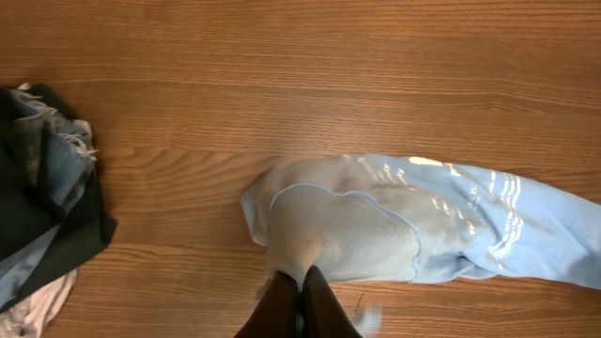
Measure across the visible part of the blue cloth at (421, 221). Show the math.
Actual size ≈ 16.1 cm
Edge pixels: (420, 281), (424, 158)
Apparent size = sqrt((424 - 420)^2 + (281 - 158)^2) = 123 px
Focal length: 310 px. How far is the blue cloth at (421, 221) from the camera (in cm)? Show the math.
Distance from the camera = focal length * actual size / apparent size = 310 * 16.1 / 123 = 40.6 cm
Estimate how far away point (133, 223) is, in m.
0.385
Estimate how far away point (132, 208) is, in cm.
38.6
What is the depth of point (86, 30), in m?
0.396
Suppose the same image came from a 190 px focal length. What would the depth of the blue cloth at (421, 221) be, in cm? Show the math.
Distance from the camera = focal length * actual size / apparent size = 190 * 16.1 / 123 = 24.9 cm
